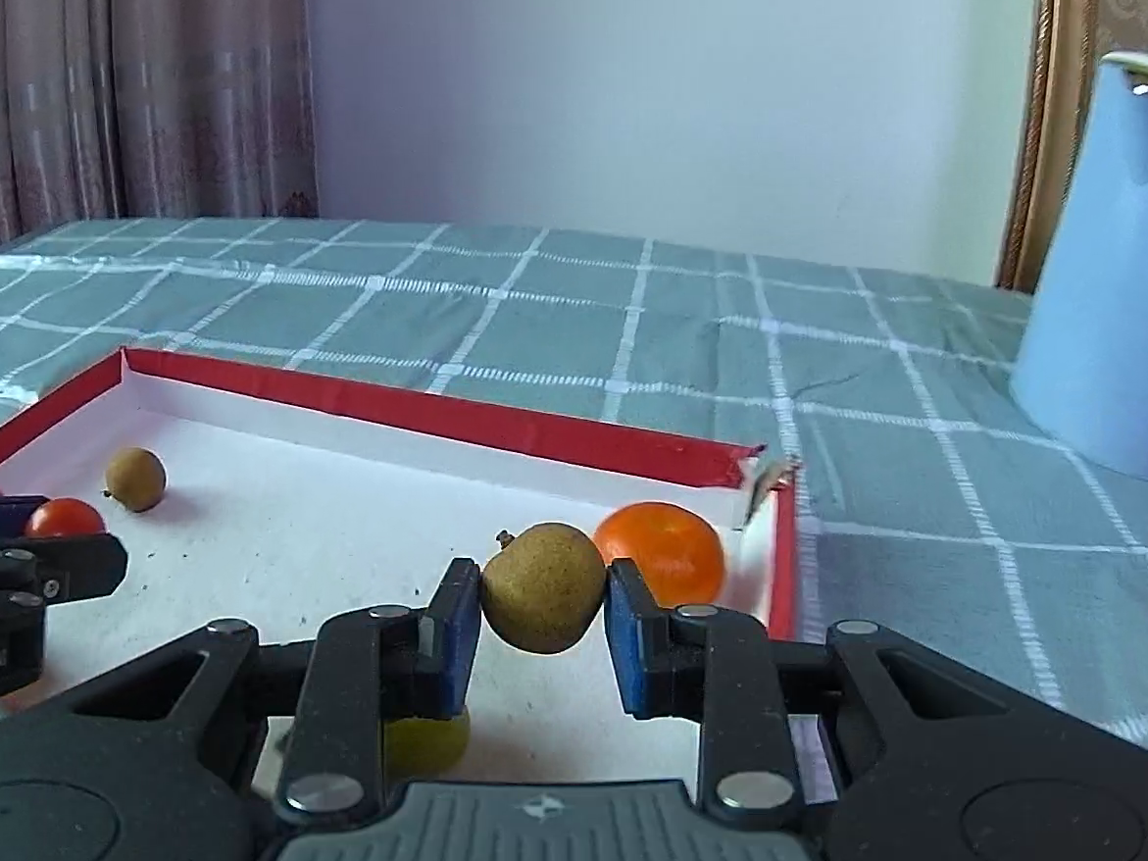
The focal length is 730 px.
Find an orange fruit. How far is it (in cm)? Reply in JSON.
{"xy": [676, 551], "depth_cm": 22.2}
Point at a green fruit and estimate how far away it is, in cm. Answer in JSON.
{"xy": [546, 578], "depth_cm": 12.7}
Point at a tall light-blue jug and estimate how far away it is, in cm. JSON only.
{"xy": [1134, 329], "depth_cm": 30.4}
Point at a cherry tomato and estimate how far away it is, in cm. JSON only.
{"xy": [67, 516], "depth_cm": 18.4}
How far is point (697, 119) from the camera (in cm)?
102.3
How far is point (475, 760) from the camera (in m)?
0.19
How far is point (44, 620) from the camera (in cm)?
11.9
